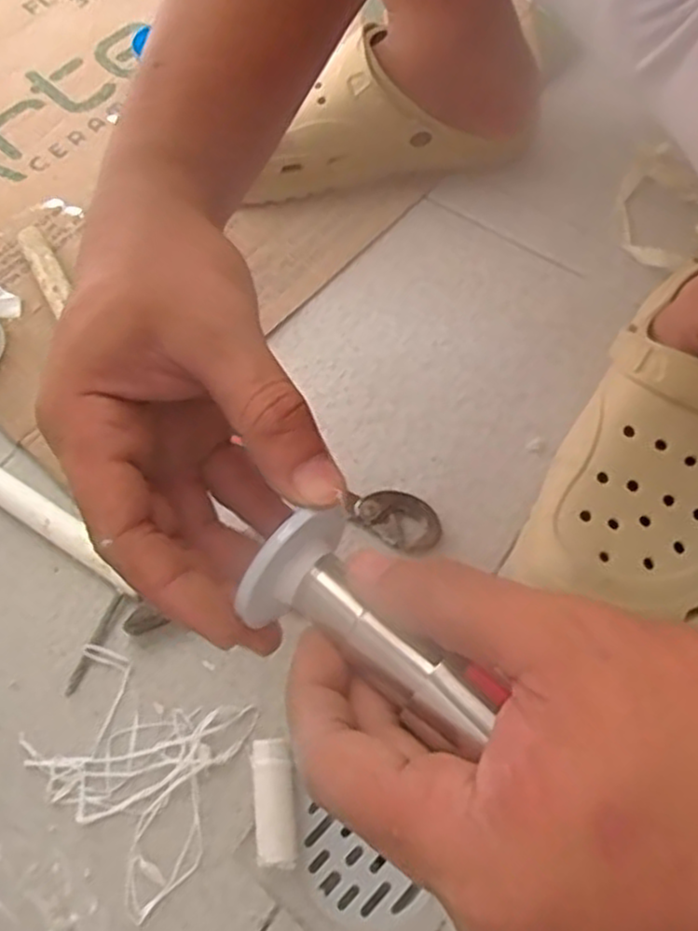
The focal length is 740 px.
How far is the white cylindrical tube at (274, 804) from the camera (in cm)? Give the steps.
Opposite edges: (270, 738), (279, 869)
Real size ≈ 7.0 cm
Size in the image = √((279 - 270)² + (869 - 738)²) = 131 px
Distance = focal length × real size / size in the image = 740 × 7.0 / 131 = 39.5 cm
